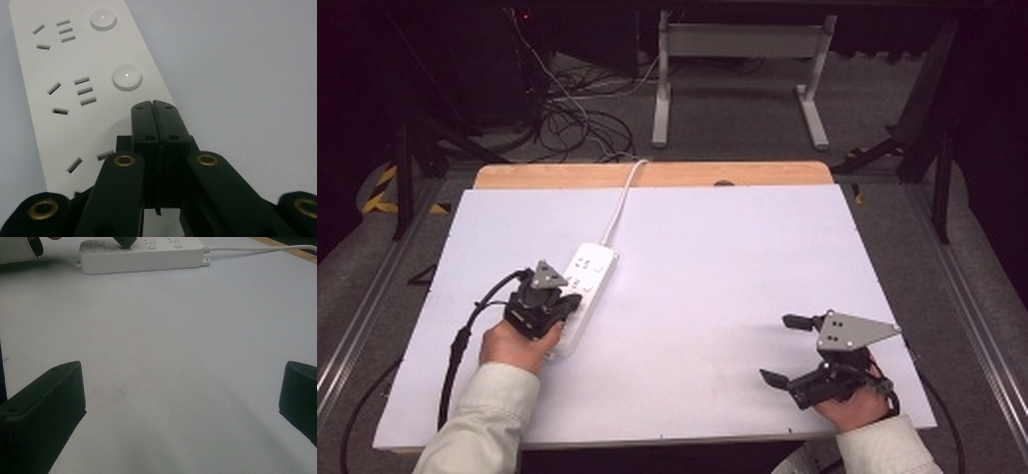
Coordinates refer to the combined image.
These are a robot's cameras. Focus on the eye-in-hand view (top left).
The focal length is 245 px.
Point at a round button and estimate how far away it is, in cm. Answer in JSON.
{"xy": [128, 78], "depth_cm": 12.3}
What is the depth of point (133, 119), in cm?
9.3
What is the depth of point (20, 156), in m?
0.142
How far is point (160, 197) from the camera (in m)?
0.086
